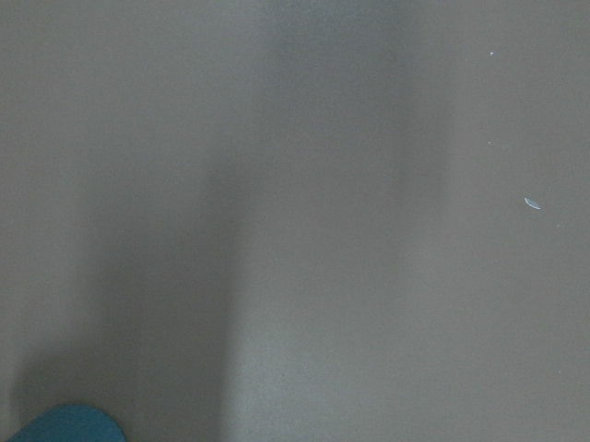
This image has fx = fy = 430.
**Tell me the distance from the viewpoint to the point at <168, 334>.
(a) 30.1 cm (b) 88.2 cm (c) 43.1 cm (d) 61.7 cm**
(a)

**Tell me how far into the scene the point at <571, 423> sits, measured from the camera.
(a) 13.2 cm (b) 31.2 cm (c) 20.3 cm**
(b)

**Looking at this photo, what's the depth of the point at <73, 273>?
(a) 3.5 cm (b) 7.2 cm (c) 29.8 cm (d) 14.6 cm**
(c)

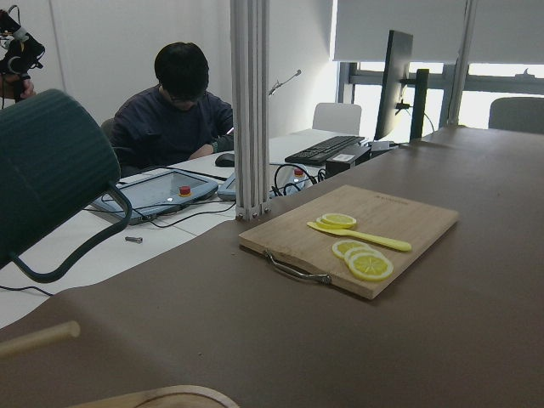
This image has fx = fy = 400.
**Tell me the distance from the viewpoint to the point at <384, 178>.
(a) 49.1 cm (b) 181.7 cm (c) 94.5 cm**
(c)

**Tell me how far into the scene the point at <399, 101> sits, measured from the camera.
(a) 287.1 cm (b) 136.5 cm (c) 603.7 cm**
(b)

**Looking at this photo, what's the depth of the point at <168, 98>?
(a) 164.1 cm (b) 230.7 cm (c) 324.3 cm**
(a)

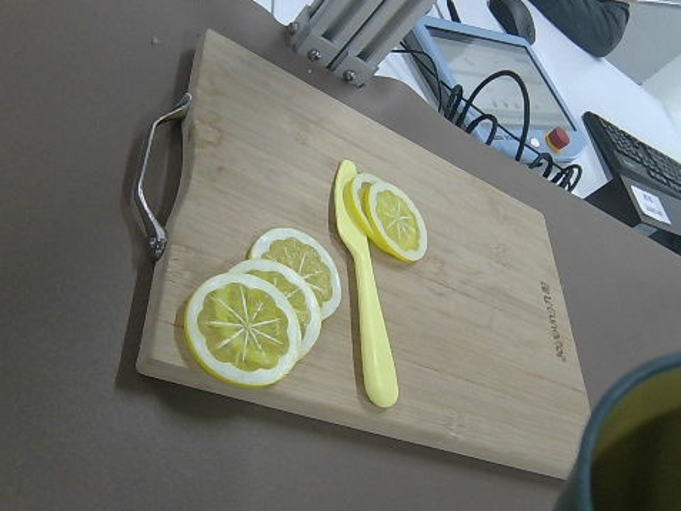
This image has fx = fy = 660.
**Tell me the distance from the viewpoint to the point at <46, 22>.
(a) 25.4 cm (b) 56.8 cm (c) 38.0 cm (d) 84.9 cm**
(c)

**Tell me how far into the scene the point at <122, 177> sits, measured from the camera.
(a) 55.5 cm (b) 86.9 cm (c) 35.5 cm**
(c)

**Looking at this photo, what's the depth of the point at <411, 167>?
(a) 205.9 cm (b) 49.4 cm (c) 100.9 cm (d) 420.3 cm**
(b)

